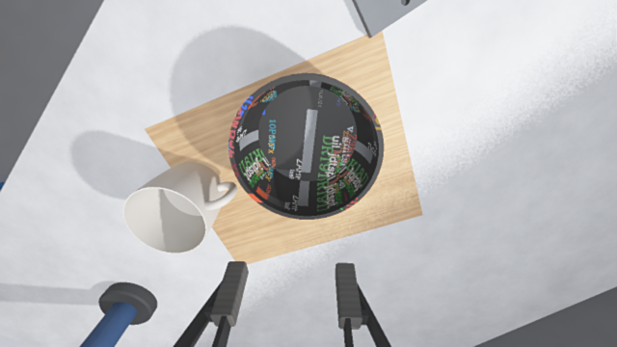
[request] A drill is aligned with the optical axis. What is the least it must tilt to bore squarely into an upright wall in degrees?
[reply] roughly 64°
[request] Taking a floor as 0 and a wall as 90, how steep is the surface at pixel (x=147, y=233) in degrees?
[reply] roughly 89°
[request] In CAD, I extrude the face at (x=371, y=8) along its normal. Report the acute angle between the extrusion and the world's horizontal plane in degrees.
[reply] roughly 90°
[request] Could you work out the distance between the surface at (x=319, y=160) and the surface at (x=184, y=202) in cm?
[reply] roughly 19.5 centimetres
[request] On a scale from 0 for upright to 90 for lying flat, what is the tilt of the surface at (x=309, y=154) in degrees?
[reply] roughly 90°
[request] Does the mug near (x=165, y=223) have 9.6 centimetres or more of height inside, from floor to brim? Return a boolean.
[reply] false
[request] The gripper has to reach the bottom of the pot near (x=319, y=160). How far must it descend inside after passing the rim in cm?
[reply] roughly 6.2 centimetres
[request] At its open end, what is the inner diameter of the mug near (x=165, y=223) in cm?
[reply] roughly 8.7 centimetres
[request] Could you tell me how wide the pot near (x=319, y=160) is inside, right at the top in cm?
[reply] roughly 14.2 centimetres
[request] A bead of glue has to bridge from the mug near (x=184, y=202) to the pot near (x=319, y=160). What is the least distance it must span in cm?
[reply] roughly 2.3 centimetres
